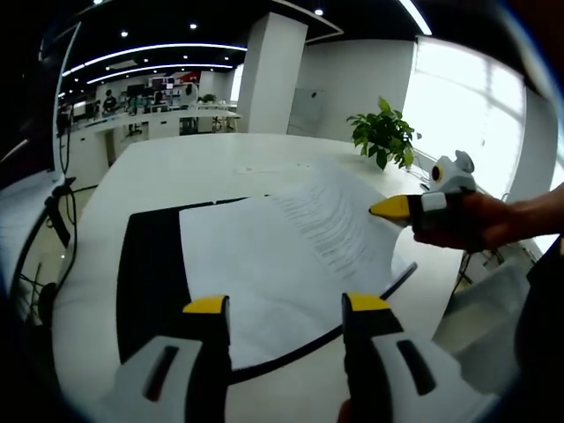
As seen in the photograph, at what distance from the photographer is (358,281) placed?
0.794 ft

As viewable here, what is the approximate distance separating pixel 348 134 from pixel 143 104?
5267mm

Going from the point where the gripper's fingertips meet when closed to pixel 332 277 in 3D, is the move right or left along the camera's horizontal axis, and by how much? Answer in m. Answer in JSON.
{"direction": "right", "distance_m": 0.065}

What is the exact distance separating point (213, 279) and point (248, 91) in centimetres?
296.3

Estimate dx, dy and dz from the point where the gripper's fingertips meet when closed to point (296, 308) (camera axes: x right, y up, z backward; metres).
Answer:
(0.011, -0.056, -0.082)

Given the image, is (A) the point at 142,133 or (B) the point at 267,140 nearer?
(B) the point at 267,140

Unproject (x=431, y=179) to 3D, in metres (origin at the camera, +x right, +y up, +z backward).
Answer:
(0.230, 0.050, -0.220)

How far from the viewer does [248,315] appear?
0.182 meters

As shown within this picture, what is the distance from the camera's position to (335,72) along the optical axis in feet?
8.214

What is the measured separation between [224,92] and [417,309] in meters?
8.049

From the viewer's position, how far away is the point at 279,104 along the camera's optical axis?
2656 millimetres

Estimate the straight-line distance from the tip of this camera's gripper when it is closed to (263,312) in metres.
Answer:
0.097

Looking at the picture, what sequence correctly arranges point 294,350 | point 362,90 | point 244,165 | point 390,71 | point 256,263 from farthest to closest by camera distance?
1. point 362,90
2. point 390,71
3. point 244,165
4. point 256,263
5. point 294,350

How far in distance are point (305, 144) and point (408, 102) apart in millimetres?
2082

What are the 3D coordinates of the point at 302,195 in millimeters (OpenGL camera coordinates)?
(44, 39, -433)

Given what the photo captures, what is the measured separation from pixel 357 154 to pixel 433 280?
987 mm

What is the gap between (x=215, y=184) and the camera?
1.421 feet

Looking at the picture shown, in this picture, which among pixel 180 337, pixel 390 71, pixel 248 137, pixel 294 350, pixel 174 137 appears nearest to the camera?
pixel 180 337

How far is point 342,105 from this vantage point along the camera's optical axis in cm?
259.3

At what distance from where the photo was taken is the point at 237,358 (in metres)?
0.138

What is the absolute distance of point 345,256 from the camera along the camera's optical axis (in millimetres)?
284

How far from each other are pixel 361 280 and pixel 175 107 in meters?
4.424

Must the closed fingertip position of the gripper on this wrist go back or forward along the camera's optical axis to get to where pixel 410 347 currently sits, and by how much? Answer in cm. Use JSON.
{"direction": "back", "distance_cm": 7.1}

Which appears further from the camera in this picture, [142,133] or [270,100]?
[142,133]

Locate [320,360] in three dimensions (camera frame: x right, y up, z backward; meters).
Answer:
(0.039, -0.160, -0.149)

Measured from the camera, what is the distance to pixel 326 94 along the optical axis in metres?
2.765

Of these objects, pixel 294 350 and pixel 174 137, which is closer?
pixel 294 350
